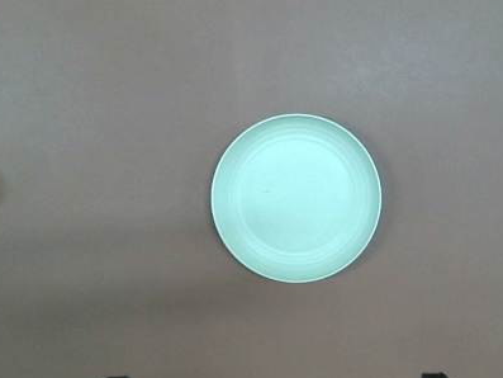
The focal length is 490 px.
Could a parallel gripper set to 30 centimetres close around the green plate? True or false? true
